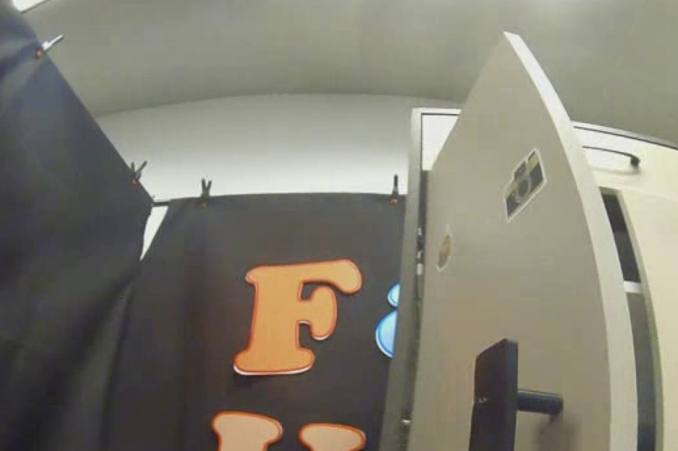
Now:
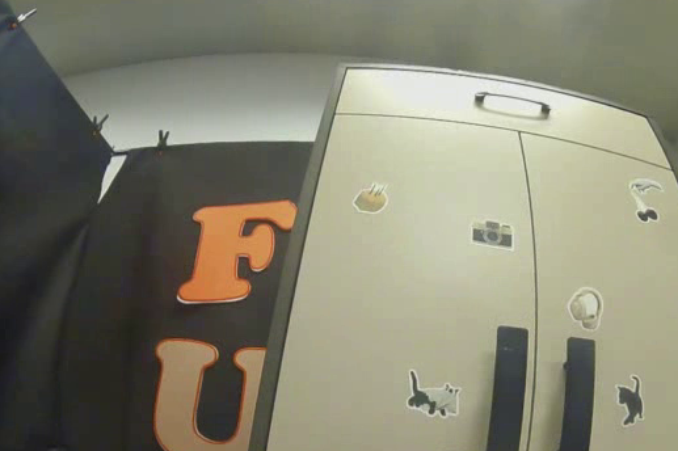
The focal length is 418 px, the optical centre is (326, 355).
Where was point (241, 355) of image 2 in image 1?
[308, 432]
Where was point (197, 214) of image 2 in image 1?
[250, 274]
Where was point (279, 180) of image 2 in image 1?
[337, 237]
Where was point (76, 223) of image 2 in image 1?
[118, 282]
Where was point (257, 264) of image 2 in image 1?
[320, 331]
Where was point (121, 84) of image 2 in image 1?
[158, 126]
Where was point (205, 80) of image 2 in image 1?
[240, 127]
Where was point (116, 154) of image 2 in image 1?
[156, 204]
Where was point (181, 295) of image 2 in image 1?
[238, 365]
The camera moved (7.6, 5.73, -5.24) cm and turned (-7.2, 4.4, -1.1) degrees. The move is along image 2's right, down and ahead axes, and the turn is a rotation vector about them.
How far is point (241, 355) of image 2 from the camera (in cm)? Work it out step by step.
Match in image 1: (308, 432)
Lens distortion: too large to triangulate
Depth by eye ≈ 81.9 cm
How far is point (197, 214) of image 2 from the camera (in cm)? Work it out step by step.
Match in image 1: (250, 274)
Lens distortion: too large to triangulate
Depth by eye ≈ 90.6 cm
